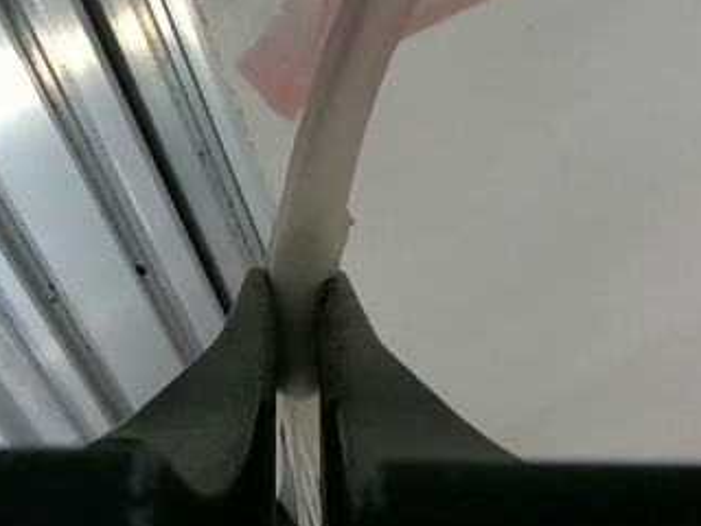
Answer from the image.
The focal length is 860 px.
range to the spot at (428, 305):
0.33 m
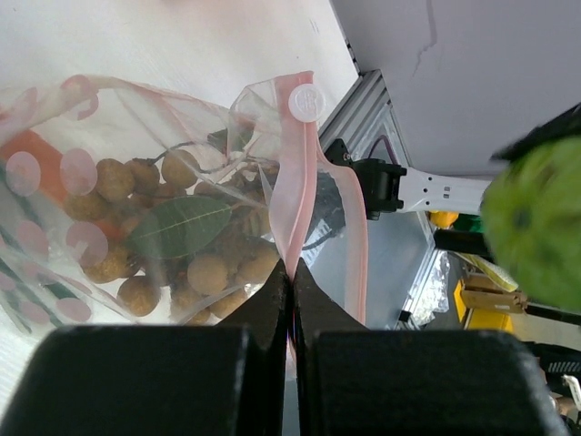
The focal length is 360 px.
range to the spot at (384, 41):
0.69 m
